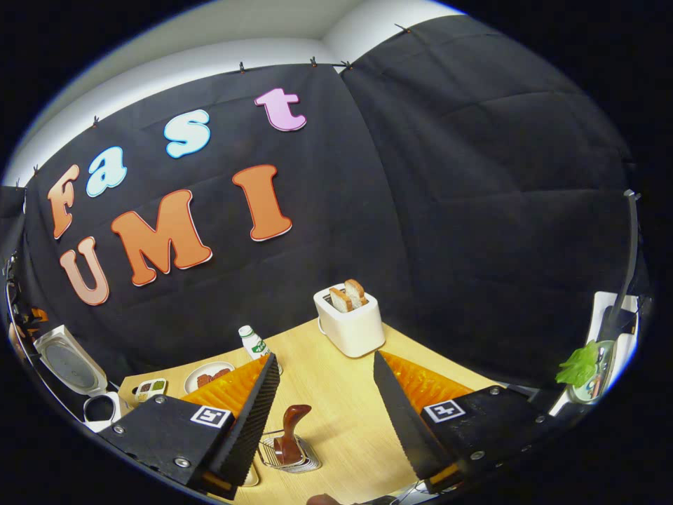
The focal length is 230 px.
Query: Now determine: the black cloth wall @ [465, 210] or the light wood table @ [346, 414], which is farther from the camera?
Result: the black cloth wall
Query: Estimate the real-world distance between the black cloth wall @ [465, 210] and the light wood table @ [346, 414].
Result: 808mm
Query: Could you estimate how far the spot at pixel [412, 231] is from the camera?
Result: 995mm
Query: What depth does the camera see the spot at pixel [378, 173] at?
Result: 1022mm
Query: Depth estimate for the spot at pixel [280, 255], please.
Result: 886mm
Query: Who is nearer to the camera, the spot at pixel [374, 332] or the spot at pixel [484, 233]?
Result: the spot at pixel [374, 332]
